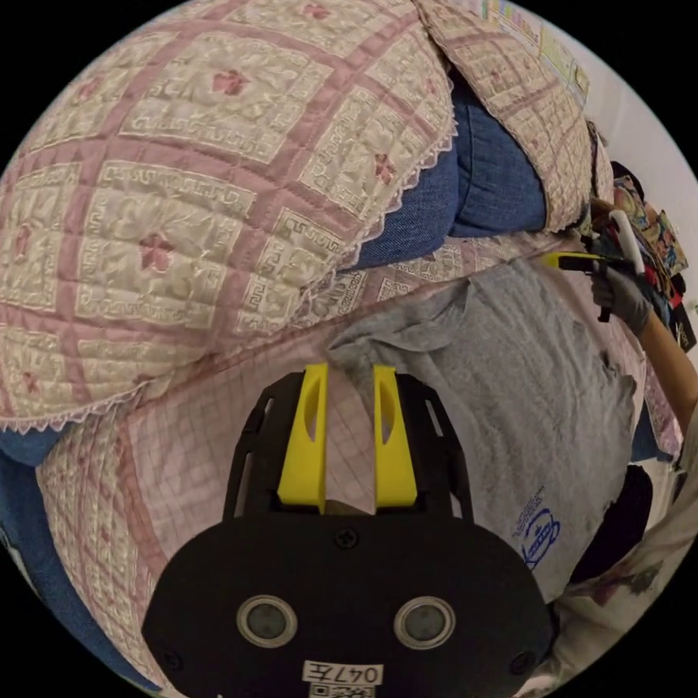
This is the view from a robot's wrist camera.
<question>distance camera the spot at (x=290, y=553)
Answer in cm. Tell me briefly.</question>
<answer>Estimated at 3.9 centimetres.</answer>
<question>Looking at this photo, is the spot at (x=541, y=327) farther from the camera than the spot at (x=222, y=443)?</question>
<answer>Yes.</answer>
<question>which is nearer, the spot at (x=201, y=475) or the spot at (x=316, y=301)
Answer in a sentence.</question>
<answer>That's the spot at (x=201, y=475).</answer>
